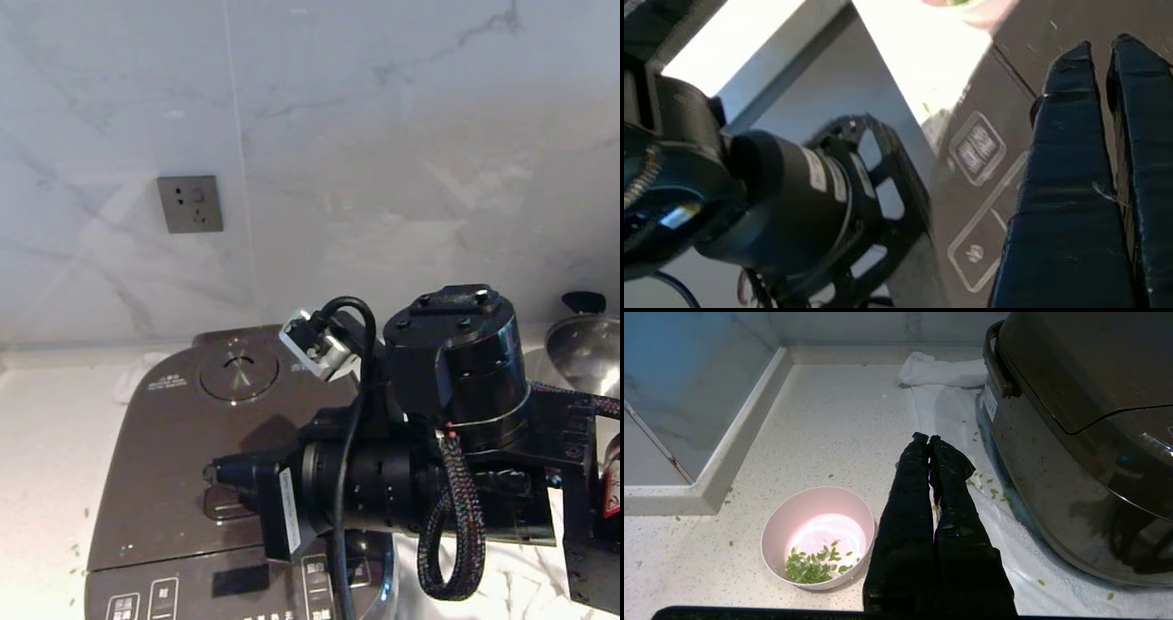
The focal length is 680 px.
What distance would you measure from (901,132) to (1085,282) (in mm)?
514

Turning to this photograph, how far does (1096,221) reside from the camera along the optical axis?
0.279ft

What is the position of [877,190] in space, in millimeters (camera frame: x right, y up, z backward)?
(-11, -26, -514)

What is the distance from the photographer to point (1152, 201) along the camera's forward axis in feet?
0.28

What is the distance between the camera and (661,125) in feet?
1.29

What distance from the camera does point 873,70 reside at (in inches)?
30.97

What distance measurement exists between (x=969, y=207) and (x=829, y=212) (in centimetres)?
27.1

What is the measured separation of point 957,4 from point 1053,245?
0.45 m

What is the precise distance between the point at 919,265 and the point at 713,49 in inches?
15.88

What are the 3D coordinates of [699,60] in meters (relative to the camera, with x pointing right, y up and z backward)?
(-0.204, 0.101, -0.786)

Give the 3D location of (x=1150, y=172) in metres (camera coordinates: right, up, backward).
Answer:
(0.036, -0.003, -0.091)

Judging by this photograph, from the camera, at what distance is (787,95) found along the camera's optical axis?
79.4cm

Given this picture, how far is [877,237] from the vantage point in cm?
49.9

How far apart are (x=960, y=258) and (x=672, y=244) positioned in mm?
264

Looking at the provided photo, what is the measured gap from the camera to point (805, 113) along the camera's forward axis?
82.0 cm

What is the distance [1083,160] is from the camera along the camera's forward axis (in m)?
0.10

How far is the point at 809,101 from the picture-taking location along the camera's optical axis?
32.06 inches
